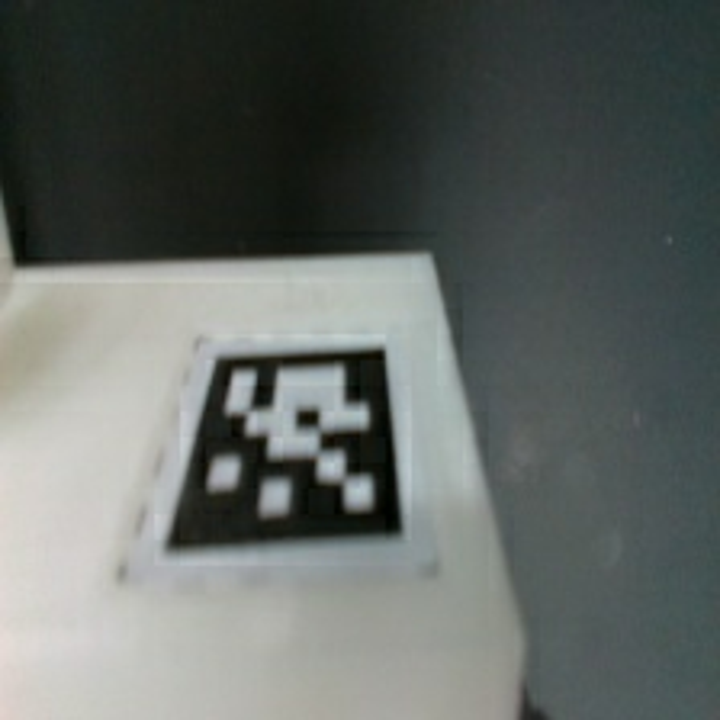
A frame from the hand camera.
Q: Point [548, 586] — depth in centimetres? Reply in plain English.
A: The camera depth at point [548, 586] is 14.9 cm.
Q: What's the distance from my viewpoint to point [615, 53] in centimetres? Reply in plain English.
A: The distance from the camera to point [615, 53] comes out to 10.9 cm.
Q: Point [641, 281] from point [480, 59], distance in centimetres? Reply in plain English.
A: Measured in 3D, the distance from point [641, 281] to point [480, 59] is 5.1 cm.
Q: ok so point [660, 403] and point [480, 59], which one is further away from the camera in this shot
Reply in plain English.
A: Looking at point [660, 403] and point [480, 59], the one further back is point [660, 403].
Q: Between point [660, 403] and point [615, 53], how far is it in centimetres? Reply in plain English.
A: The actual distance between point [615, 53] and point [660, 403] is close to 5.5 cm.
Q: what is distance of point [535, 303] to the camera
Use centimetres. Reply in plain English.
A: Along the camera's viewing axis, point [535, 303] is 12.5 cm out.
